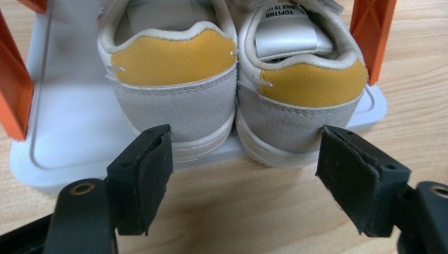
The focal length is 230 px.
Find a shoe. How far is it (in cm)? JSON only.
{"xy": [167, 39], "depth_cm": 7.1}
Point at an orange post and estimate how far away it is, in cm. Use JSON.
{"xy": [372, 14], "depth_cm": 16.3}
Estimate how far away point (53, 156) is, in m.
0.127
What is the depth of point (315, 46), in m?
0.091
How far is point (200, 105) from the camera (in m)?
0.088
